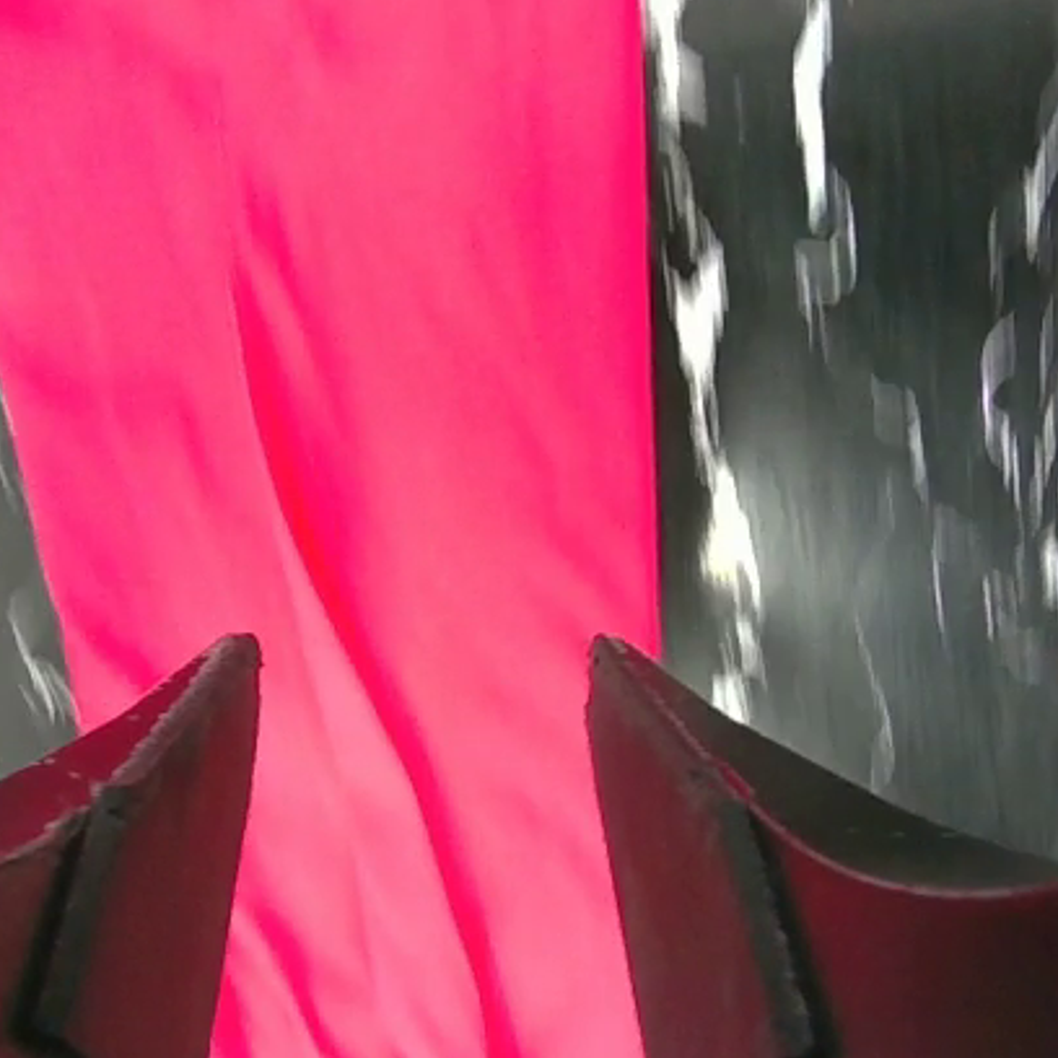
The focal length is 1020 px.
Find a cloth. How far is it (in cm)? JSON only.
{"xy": [299, 167], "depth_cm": 31.3}
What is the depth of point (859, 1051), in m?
0.061
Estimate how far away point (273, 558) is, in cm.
33.3
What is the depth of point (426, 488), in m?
0.320
